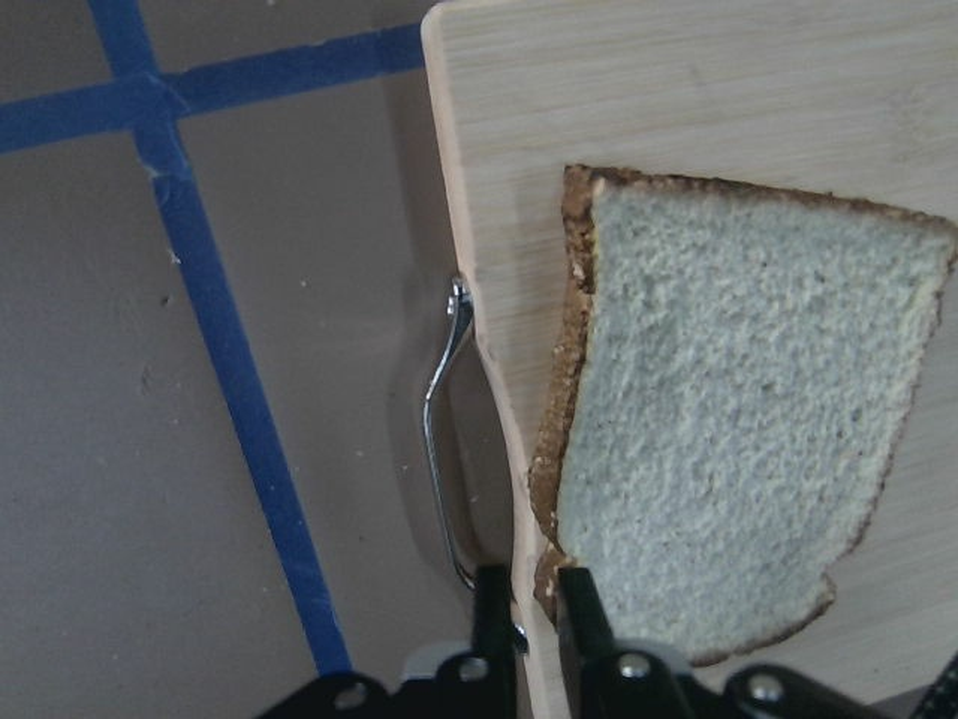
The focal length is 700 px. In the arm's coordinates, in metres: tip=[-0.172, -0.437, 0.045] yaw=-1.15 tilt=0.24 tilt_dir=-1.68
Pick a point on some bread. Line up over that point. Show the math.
Bread: at (750, 325)
Going straight down, the gripper lands at: (488, 518)
Error right in the image ≈ 0.061 m
Error up in the image ≈ 0.059 m
Image right, in the arm's axes = (cos(yaw), sin(yaw)) = (cos(-1.15), sin(-1.15)) = (0.408, -0.913)
Image up, in the arm's axes = (-sin(yaw), cos(yaw)) = (0.913, 0.408)
Move = error right × image right + error up × image up = 0.061 × (0.408, -0.913) + 0.059 × (0.913, 0.408) = (0.079, -0.032) m
New position = tip + move = (-0.172, -0.437) + (0.079, -0.032) = (-0.093, -0.469) m
Length of the move = √(0.079² + (-0.032)²) = 0.085 m
Lined up before moving (within 0.02 m)? 0.085 ≥ 0.02, so no
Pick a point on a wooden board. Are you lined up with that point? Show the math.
Wooden board: at (789, 93)
Going straight down, the gripper lands at: (488, 518)
Error right in the image ≈ 0.076 m
Error up in the image ≈ 0.116 m
Image right, in the arm's axes = (cos(yaw), sin(yaw)) = (cos(-1.15), sin(-1.15)) = (0.408, -0.913)
Image up, in the arm's axes = (-sin(yaw), cos(yaw)) = (0.913, 0.408)
Move = error right × image right + error up × image up = 0.076 × (0.408, -0.913) + 0.116 × (0.913, 0.408) = (0.137, -0.022) m
New position = tip + move = (-0.172, -0.437) + (0.137, -0.022) = (-0.035, -0.459) m
Length of the move = √(0.137² + (-0.022)²) = 0.139 m
Lined up (within 0.02 m)? 0.139 ≥ 0.02, so no
